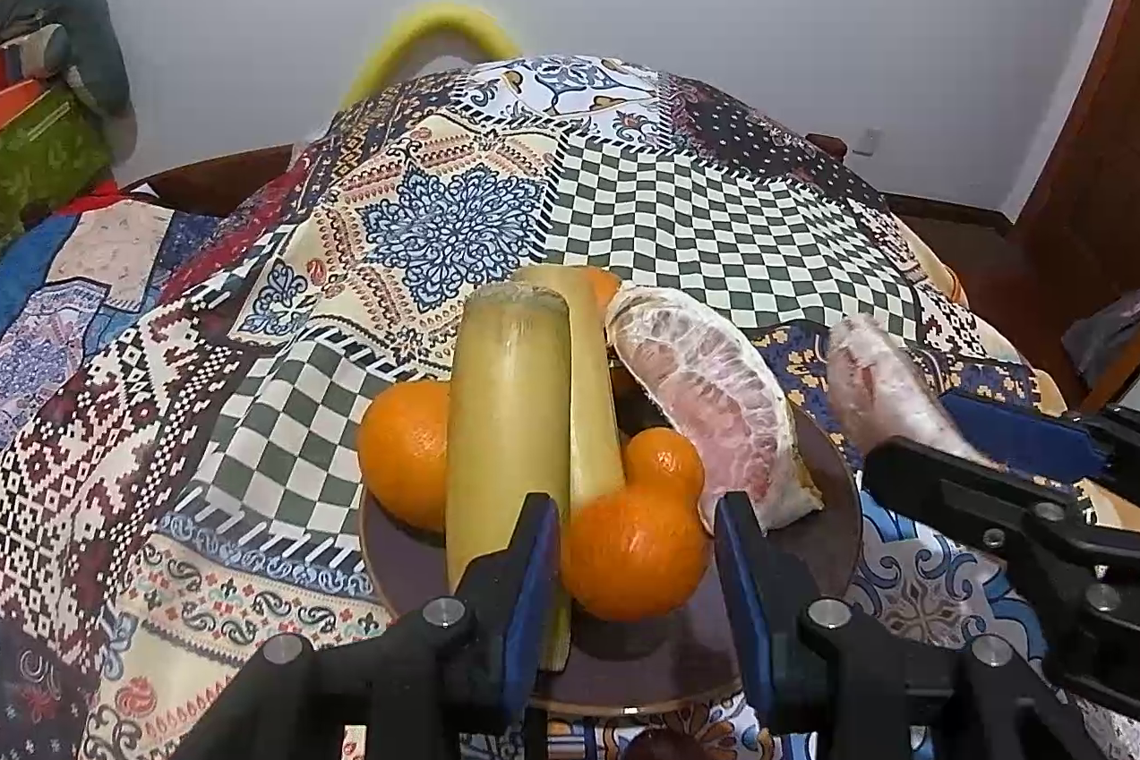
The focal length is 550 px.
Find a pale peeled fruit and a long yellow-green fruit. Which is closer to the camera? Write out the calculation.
Pale peeled fruit: pixel (702, 371), depth ≈ 22.0 cm
Long yellow-green fruit: pixel (508, 424), depth ≈ 15.1 cm
Depths: 15.1 < 22.0
Closer: long yellow-green fruit
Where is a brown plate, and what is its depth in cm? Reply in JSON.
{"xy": [682, 667], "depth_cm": 15.0}
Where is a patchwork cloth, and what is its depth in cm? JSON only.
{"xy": [394, 214], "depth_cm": 33.4}
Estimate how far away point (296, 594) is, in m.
0.15
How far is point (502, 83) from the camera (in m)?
0.42
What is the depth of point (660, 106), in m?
0.48
